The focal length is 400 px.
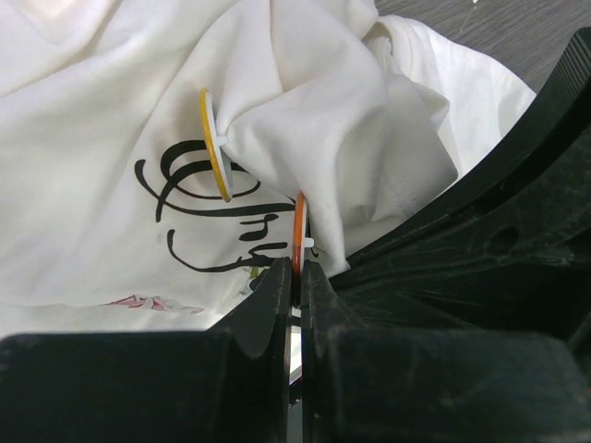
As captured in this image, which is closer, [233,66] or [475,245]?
[475,245]

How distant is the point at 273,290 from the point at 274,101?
7.0 centimetres

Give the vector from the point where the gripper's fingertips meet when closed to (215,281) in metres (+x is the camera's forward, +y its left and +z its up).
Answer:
(0.025, 0.034, -0.007)

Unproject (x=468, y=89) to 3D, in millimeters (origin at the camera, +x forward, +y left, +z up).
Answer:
(259, -114, 87)

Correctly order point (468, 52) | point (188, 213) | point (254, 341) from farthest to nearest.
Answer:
point (468, 52) > point (188, 213) > point (254, 341)

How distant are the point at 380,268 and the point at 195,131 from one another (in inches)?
3.61

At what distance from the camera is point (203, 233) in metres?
0.170

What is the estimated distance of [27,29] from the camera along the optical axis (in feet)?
0.417

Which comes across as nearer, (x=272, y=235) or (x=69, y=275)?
(x=69, y=275)

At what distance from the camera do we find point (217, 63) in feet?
0.515

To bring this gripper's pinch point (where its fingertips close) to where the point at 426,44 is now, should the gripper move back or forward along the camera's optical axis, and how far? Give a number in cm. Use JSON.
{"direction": "forward", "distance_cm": 8.8}

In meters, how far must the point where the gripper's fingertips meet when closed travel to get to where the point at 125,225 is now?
0.068

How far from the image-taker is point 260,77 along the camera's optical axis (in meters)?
0.148

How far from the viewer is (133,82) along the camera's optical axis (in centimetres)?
14.9

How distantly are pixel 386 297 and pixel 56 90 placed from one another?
0.131 meters

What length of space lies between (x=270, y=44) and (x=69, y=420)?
0.477 feet

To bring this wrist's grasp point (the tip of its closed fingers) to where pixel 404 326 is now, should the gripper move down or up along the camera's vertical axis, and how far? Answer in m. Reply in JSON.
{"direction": "down", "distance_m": 0.019}

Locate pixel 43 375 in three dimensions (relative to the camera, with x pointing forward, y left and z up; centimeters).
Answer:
(3.2, 2.0, -1.2)

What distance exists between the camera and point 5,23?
4.92 inches

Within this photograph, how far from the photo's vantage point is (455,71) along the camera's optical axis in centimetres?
25.4

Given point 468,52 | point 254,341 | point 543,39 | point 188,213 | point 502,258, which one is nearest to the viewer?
point 254,341

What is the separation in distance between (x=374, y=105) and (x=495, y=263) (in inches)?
2.49

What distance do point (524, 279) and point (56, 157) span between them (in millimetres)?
159

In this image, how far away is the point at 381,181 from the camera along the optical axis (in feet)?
0.484

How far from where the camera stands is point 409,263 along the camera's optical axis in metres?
0.129

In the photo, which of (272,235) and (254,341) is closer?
(254,341)

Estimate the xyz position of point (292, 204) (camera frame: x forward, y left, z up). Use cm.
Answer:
(17.2, 0.1, 0.7)
